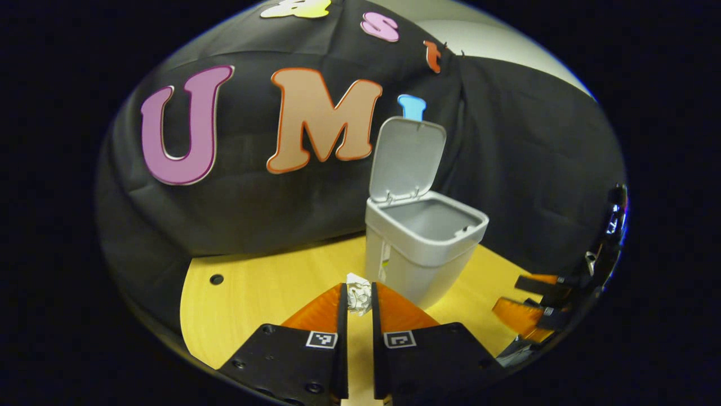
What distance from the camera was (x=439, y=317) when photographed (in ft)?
1.152

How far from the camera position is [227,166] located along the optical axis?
0.324 metres

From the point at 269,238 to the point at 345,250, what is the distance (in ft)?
0.850

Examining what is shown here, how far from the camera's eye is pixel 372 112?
1.511ft

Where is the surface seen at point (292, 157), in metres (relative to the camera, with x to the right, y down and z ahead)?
(-0.168, -0.143, 0.406)

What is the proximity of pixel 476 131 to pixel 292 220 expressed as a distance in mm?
876

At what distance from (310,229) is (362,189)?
217mm

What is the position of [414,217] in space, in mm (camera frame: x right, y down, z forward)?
(126, 26, 407)

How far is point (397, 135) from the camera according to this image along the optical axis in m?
0.288

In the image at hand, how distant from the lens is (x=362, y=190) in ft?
1.865

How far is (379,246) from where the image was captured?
0.312 metres

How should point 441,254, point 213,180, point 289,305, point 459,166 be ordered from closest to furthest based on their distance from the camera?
1. point 441,254
2. point 213,180
3. point 289,305
4. point 459,166

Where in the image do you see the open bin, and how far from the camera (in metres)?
(419,248), 0.218 metres

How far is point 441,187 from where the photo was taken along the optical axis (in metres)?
0.799

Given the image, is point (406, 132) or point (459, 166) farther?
point (459, 166)

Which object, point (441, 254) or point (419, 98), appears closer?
point (441, 254)

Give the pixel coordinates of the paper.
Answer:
(358,294)

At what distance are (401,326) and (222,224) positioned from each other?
507 mm

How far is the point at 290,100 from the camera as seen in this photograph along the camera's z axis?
1.063 ft
